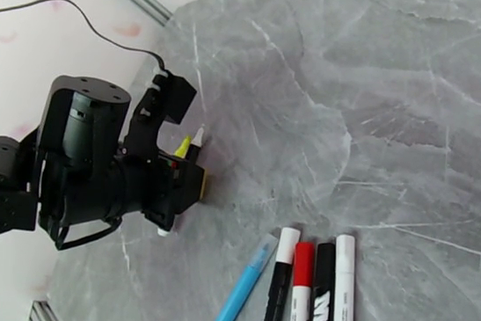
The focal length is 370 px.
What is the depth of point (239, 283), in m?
0.34
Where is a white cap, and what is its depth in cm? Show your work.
Position in the image: (290, 234)
Edges: (283, 262), (292, 228)
Size in pixels = sqrt((292 - 283)^2 + (262 - 228)^2) = 35 px
Real size: about 3.1 cm
Depth = focal length * real size / size in pixels = 370 * 3.1 / 35 = 32.8 cm
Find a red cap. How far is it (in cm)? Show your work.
Position in the image: (305, 249)
Edges: (302, 285), (305, 242)
Size in pixels = sqrt((305 - 302)^2 + (285 - 242)^2) = 43 px
Real size: about 3.7 cm
Depth = focal length * real size / size in pixels = 370 * 3.7 / 43 = 31.8 cm
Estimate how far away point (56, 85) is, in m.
0.23
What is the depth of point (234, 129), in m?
0.45
